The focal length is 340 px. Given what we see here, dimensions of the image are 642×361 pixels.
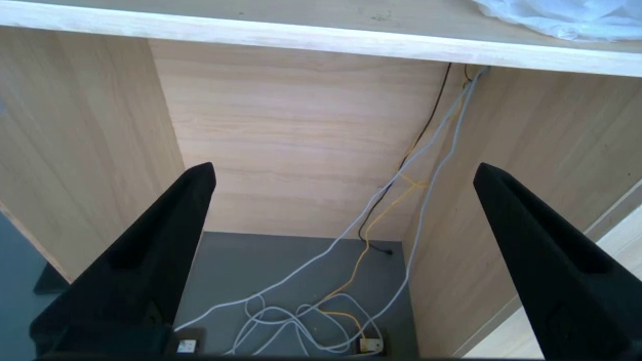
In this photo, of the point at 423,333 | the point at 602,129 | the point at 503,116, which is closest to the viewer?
the point at 602,129

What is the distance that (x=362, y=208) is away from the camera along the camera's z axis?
1.141 m

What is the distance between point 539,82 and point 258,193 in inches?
31.34

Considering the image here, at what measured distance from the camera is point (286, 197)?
1113mm

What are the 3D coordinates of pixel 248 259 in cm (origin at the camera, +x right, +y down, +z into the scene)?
(-24.7, 27.7, 118.4)

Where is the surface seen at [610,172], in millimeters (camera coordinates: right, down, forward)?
(370, -10, 436)

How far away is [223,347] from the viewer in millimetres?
1007

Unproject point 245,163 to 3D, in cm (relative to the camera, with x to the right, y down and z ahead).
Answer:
(-21.9, -4.8, 101.3)

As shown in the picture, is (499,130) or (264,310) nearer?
(499,130)

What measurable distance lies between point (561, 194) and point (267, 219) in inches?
34.71

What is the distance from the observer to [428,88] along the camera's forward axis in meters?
0.830

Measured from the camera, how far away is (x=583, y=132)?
487 millimetres

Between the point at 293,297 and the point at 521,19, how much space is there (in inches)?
39.63

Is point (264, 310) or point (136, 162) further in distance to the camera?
point (264, 310)

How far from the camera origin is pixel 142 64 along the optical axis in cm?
74.7

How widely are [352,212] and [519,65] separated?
93.1 cm

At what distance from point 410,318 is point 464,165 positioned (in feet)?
1.781

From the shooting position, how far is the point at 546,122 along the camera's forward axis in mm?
563

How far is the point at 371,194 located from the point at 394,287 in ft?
1.083

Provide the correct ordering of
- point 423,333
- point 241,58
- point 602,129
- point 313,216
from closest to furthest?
point 602,129 < point 241,58 < point 423,333 < point 313,216

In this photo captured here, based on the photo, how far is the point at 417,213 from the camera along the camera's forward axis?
3.626ft

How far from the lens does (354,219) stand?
1.182 metres

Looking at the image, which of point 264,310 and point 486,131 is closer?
point 486,131
